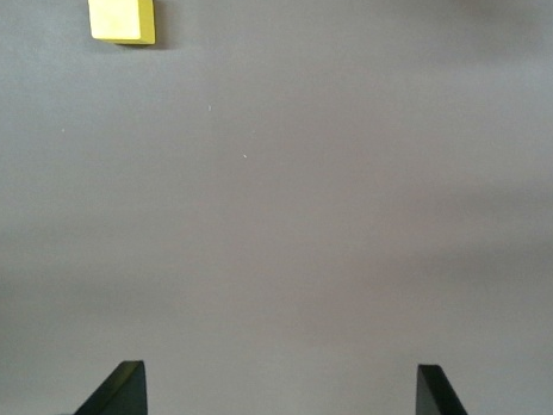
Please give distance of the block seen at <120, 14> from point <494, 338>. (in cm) around 58.1 cm
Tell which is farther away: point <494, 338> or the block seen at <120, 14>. point <494, 338>
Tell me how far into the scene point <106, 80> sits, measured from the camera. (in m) around 0.537 m
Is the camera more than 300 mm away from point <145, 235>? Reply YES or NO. YES
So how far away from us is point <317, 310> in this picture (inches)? around 23.1 in
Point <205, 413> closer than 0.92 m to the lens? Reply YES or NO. YES
